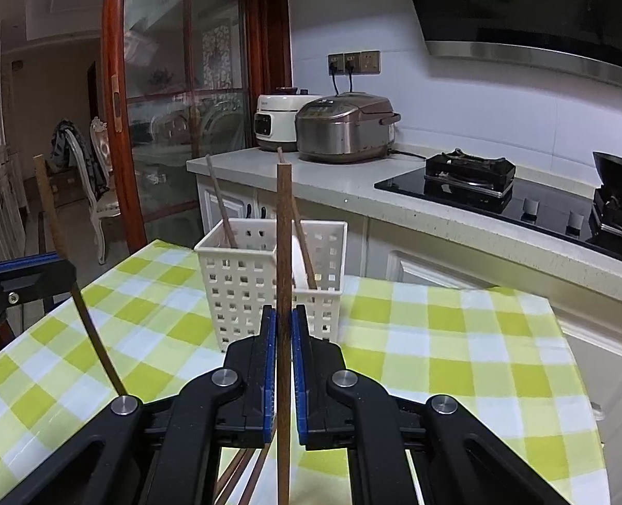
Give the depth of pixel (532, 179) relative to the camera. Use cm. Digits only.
83.1
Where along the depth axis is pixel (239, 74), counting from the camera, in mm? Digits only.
1341
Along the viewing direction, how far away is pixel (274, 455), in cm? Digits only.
25.0
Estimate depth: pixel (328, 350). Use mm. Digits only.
99
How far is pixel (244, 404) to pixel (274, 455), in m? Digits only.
0.233
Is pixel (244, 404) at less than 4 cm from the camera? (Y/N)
N
